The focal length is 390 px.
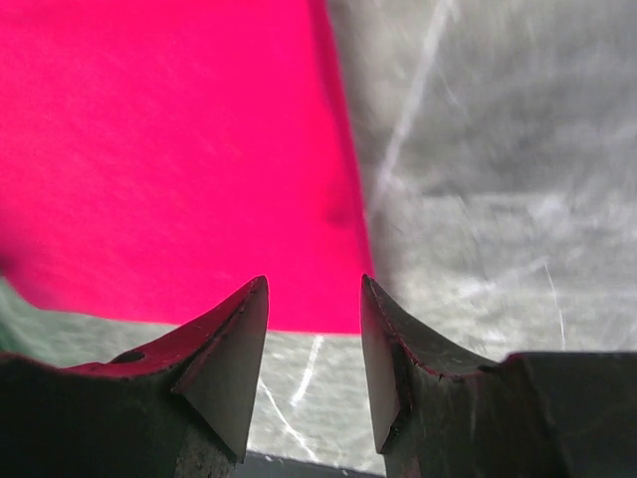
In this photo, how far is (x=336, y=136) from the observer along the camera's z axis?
0.518ft

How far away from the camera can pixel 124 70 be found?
154 mm

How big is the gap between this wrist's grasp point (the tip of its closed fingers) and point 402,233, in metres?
0.061

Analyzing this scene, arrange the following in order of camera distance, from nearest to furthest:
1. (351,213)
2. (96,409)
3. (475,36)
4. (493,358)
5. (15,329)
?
(96,409), (475,36), (351,213), (493,358), (15,329)

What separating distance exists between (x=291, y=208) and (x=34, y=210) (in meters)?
0.146

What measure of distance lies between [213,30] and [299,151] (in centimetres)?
5.4

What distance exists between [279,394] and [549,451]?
30.8 cm

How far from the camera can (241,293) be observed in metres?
0.125

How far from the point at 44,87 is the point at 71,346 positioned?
262mm

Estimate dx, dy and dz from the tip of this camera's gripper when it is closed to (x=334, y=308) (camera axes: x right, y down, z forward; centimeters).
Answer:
(1.0, 2.0, 6.2)

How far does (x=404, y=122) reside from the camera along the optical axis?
0.155 m

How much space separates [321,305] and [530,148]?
0.124 m

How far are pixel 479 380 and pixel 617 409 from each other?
0.48 inches

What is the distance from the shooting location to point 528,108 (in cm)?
14.1

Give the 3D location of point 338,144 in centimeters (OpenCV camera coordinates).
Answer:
(0.5, -3.8, 16.0)

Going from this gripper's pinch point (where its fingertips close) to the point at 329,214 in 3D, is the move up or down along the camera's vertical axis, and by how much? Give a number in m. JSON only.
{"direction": "up", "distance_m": 0.029}

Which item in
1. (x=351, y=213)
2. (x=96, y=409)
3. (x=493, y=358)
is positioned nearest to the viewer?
(x=96, y=409)

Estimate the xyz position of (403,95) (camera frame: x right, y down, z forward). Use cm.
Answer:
(2.9, -5.4, 14.9)

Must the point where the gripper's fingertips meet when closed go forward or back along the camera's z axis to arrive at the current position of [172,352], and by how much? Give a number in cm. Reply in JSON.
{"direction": "back", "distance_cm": 7.0}

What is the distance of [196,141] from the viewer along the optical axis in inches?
6.61

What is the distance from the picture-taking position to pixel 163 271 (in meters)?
0.220

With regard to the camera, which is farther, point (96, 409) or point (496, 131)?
point (496, 131)

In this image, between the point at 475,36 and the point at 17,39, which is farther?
the point at 17,39

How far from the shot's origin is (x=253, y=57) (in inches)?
5.59

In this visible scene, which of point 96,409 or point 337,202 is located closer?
point 96,409

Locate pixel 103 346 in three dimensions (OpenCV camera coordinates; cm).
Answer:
(-19.0, 9.3, 33.0)

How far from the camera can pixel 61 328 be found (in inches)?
12.92
